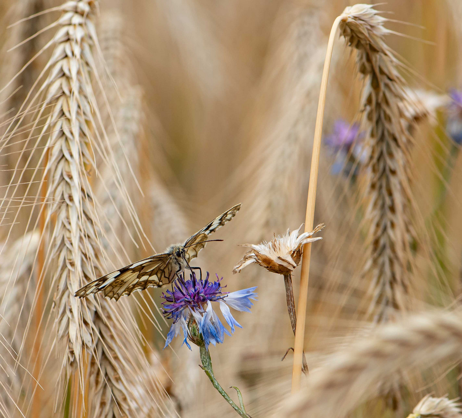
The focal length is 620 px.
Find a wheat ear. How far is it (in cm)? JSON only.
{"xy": [383, 159], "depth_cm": 19.2}
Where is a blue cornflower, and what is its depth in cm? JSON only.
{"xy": [201, 310], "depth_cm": 15.5}
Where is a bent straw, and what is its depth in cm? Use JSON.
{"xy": [311, 218], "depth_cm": 14.7}
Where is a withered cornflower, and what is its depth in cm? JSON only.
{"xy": [281, 264], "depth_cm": 14.2}
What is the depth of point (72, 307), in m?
0.156
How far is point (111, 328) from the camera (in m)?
0.164
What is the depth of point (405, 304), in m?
0.200
